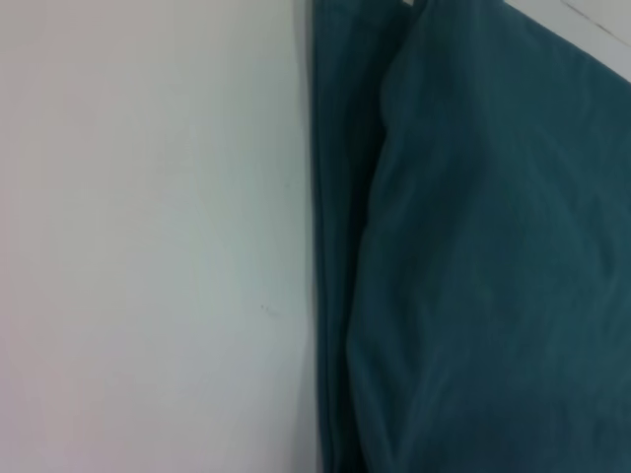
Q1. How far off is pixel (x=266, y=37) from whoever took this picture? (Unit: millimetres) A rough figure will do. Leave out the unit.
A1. 234

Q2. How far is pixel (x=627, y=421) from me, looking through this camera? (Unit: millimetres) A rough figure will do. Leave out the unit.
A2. 279

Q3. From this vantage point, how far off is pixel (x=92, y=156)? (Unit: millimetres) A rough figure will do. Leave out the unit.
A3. 183

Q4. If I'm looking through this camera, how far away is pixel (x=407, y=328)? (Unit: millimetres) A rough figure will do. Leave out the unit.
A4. 209

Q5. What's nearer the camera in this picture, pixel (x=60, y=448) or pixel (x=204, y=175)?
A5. pixel (x=60, y=448)

